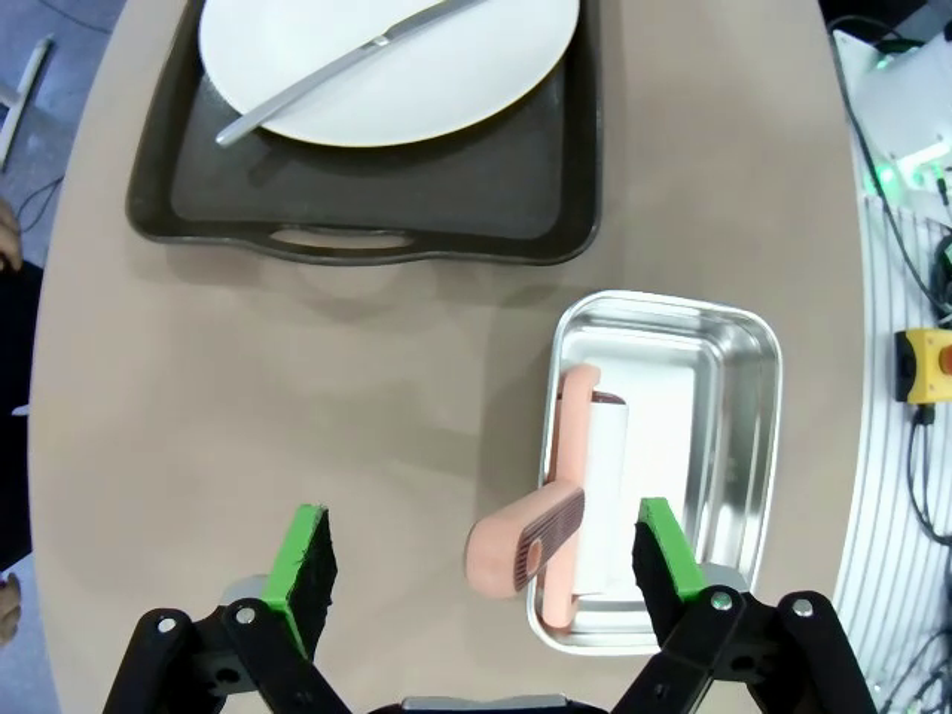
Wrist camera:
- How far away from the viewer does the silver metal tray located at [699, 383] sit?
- Approximately 30.7 centimetres
